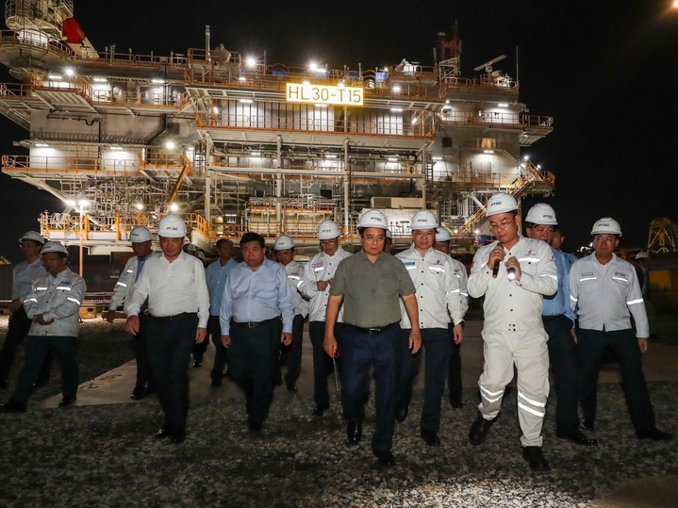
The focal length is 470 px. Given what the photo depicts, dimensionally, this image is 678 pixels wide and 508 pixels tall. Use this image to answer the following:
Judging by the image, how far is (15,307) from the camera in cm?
695

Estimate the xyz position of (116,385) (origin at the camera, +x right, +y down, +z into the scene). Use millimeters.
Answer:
(-3258, 1936, 7069)

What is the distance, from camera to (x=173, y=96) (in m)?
37.4

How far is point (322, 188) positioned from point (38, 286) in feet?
101

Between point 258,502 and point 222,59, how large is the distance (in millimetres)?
38371

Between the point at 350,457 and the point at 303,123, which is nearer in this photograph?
the point at 350,457

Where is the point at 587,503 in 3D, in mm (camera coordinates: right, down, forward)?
(1635, 1646, 3065)

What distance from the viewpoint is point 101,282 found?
23.2 metres

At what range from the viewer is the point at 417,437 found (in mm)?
4465

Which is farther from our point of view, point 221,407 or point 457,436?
point 221,407

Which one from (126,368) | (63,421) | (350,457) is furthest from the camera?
(126,368)

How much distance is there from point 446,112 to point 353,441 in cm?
3886

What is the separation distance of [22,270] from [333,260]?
189 inches

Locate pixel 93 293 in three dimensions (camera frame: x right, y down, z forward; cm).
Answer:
(-1110, 179, 2189)

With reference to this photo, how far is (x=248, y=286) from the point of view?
4.98 meters

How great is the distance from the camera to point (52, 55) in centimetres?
3590

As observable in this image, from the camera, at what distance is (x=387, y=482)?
3.47 m

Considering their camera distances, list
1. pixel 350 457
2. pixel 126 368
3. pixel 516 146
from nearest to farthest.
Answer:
pixel 350 457 < pixel 126 368 < pixel 516 146

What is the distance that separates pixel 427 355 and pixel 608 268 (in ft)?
6.65

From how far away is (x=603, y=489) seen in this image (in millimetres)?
3265

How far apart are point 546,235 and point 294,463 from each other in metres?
3.35

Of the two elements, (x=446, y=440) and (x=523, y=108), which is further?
(x=523, y=108)

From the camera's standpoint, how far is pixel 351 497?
3.24m
